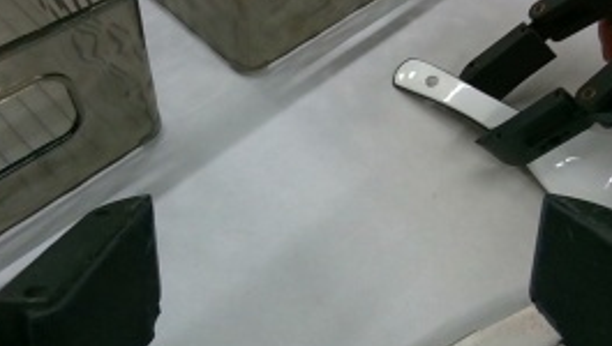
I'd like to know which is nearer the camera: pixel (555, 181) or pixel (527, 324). Pixel (527, 324)
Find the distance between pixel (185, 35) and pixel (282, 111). About 6.8cm
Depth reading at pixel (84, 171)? About 19.7cm
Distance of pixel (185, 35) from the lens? About 25.6cm
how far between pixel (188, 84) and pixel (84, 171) About 6.7cm
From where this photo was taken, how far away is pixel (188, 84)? About 23.8cm
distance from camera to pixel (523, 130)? About 20.6cm
